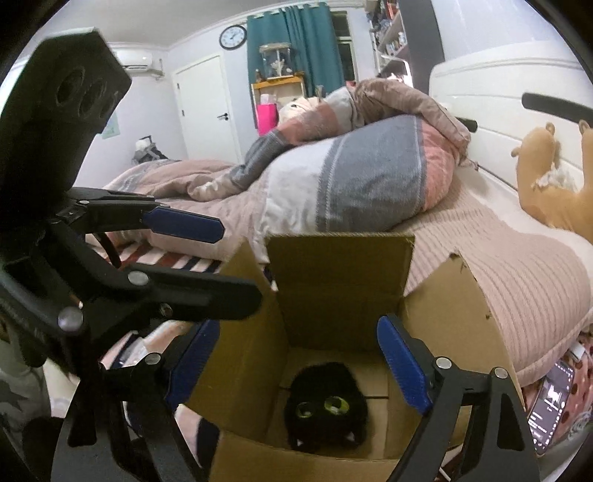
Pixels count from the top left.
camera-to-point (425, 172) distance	0.374 meters
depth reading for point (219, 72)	2.336 meters
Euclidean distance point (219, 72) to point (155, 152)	1.511 meters
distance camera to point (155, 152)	2.076 meters
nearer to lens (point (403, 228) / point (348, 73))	Point (403, 228)
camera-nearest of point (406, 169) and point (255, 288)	Point (255, 288)
